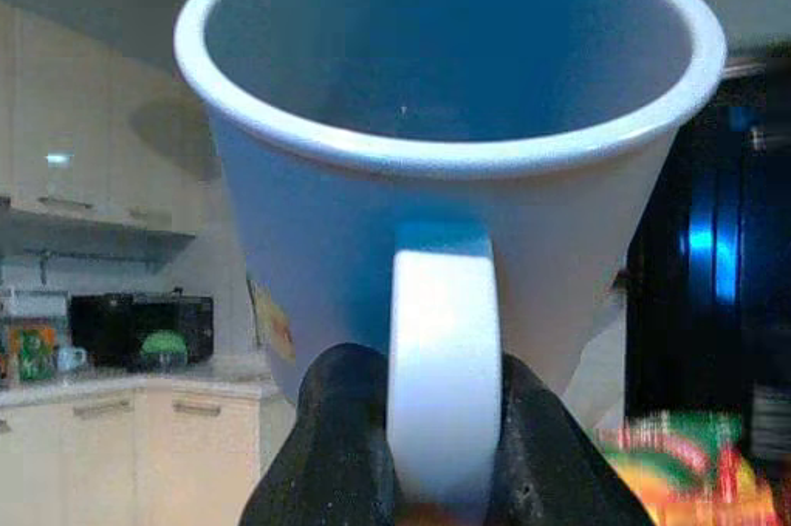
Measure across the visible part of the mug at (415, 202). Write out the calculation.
Actual size ≈ 7.1 cm
Edge pixels: (199, 94), (603, 296)
Apparent size = √((603 - 199)² + (296 - 94)²) = 452 px
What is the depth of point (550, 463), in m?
0.065
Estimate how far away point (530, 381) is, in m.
0.080
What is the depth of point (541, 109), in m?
0.134
